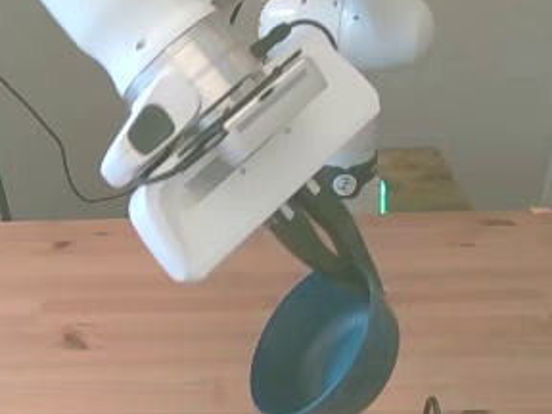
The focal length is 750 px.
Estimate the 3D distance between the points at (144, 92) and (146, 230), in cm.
9.0
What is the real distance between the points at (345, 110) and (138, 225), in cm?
17.0
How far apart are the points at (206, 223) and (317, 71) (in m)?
0.140
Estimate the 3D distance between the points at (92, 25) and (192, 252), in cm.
15.7
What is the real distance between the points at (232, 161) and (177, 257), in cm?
7.8
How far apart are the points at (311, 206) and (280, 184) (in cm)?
2.9
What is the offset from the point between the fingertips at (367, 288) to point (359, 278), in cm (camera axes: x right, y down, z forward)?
-0.8, -0.7, -1.4
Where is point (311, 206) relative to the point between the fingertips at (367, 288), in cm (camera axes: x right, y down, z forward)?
-4.3, -5.8, -2.0
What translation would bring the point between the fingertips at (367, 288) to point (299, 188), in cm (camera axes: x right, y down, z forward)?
-5.1, -7.0, -2.2
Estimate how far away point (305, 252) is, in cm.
53.6
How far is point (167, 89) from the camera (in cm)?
47.6
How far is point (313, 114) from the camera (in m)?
0.528
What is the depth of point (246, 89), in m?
0.505
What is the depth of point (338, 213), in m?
0.535
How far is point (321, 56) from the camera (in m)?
0.534
